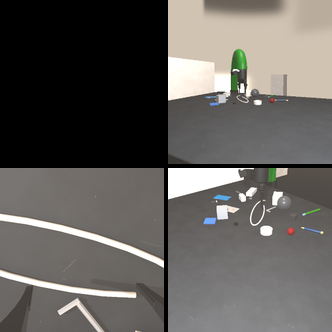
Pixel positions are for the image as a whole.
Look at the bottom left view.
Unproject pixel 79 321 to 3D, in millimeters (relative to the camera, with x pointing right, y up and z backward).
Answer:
(-2, -75, -211)

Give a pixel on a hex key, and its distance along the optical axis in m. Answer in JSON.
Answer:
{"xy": [87, 315], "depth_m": 0.204}

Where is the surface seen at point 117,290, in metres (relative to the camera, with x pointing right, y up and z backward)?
(0.035, -0.040, -0.206)

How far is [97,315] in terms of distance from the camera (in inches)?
8.32

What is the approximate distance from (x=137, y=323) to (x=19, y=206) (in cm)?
16.8

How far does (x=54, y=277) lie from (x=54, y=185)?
0.273 ft

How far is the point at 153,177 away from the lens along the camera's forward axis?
7.05 inches

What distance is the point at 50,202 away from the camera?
0.172 m

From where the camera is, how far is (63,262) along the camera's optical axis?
0.189 meters

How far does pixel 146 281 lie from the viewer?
0.680ft

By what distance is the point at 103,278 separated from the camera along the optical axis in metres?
0.200

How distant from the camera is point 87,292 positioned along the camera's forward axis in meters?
0.195

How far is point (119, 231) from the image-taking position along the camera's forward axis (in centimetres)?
18.8

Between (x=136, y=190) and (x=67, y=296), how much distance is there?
115 mm
